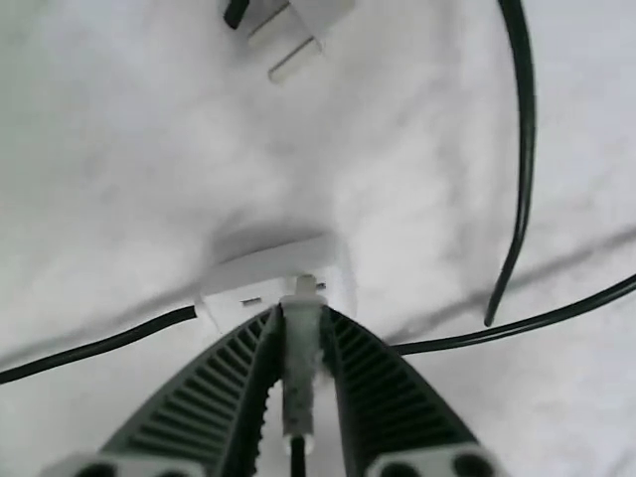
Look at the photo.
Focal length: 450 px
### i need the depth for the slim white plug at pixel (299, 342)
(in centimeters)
11.6 cm

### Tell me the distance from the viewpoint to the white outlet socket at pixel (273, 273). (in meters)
0.152 m

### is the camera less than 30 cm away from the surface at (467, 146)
Yes

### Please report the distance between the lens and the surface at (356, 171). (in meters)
0.150 m

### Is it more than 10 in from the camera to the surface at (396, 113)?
No

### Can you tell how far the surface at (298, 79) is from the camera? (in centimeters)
13.6 cm

